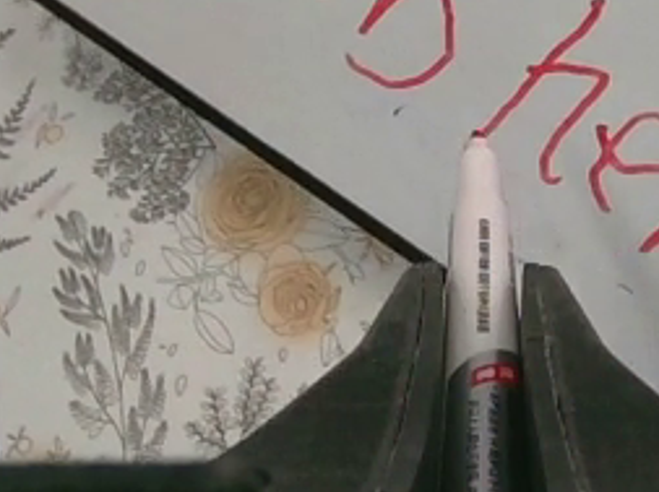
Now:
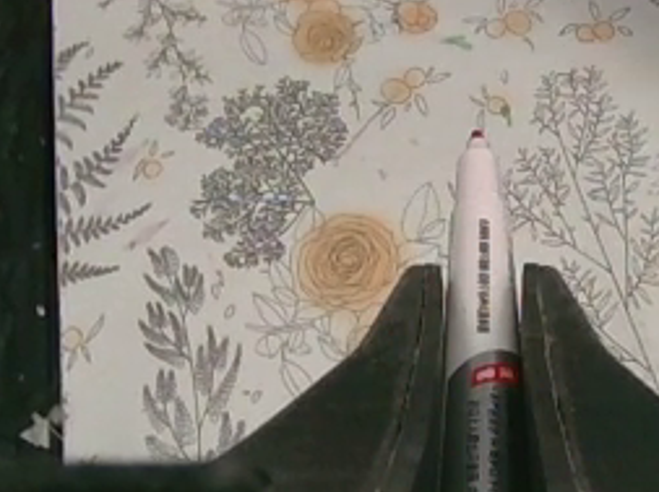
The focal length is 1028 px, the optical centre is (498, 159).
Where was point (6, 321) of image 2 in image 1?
out of view
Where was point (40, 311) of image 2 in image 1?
out of view
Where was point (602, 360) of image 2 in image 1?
on the gripper
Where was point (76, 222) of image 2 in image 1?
out of view
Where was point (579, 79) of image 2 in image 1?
out of view
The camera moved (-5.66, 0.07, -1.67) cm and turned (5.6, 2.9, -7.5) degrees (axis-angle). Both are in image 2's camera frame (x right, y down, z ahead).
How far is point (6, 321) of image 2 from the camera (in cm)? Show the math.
In image 1: out of view, so can't triangulate
Depth by eye ≈ 37.8 cm
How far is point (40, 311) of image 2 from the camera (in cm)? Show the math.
In image 1: out of view, so can't triangulate
Depth by eye ≈ 38.1 cm
